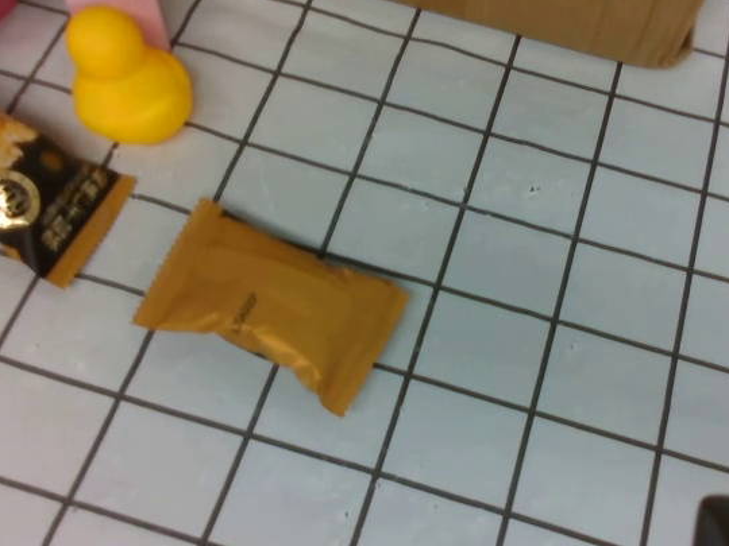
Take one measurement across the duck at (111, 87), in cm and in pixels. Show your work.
True size ≈ 4.1 cm
Edge pixels: (81, 121), (149, 47)
Apparent size = √((149 - 81)² + (121 - 47)²) = 100 px
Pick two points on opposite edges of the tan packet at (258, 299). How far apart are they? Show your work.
True size ≈ 8.7 cm
Edge pixels: (166, 258), (377, 354)
Apparent size = √((377 - 166)² + (354 - 258)²) = 232 px
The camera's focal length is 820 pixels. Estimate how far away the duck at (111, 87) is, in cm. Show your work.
Depth = focal length · true size / apparent size = 820 · 4.1 / 100 = 33.6 cm
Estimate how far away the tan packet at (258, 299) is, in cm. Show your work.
Depth = focal length · true size / apparent size = 820 · 8.7 / 232 = 30.7 cm
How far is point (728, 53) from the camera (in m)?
0.390
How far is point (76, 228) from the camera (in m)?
0.315
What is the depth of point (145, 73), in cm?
32.7
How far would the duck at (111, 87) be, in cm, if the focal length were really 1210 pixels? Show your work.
Depth = focal length · true size / apparent size = 1210 · 4.1 / 100 = 49.6 cm
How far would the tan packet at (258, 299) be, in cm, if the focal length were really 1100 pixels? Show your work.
Depth = focal length · true size / apparent size = 1100 · 8.7 / 232 = 41.2 cm
